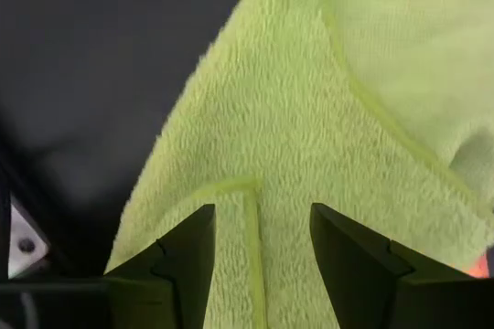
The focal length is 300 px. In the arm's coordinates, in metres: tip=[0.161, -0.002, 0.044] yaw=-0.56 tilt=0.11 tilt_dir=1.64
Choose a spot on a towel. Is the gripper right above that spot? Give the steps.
Towel: pixel (293, 132)
Going straight down, the gripper lands at: (263, 184)
Offset right in the picture ≈ 0.015 m
Offset up in the picture ≈ 0.026 m
Picture right, in the arm's axes = (cos(yaw), sin(yaw)) = (cos(-0.56), sin(-0.56)) = (0.847, -0.531)
Picture up, in the arm's axes = (-sin(yaw), cos(yaw)) = (0.531, 0.847)
Move = offset right * picture right + offset up * picture up = 0.015 * (0.847, -0.531) + 0.026 * (0.531, 0.847) = (0.027, 0.014) m
Goal = tip + move = (0.161, -0.002) + (0.027, 0.014) = (0.188, 0.012) m
Length of the move = sqrt(0.027^2 + 0.014^2) = 0.030 m
Lined up (within 0.02 m)? 0.030 >= 0.02, so no
